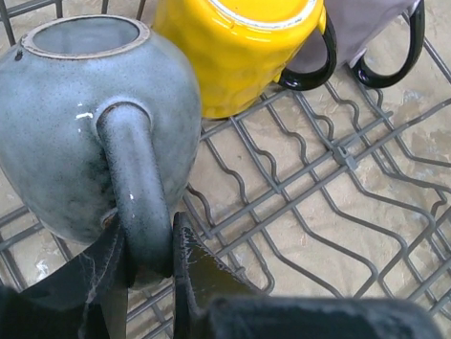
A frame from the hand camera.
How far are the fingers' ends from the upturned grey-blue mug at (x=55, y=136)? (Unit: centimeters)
5.0 cm.
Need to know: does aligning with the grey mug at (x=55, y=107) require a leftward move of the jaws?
Yes.
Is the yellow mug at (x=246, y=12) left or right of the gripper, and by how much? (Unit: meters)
0.043 m to the right.
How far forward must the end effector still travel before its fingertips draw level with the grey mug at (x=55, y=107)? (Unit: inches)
0.9 in.
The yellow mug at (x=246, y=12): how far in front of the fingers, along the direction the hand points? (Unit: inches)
3.5 in.
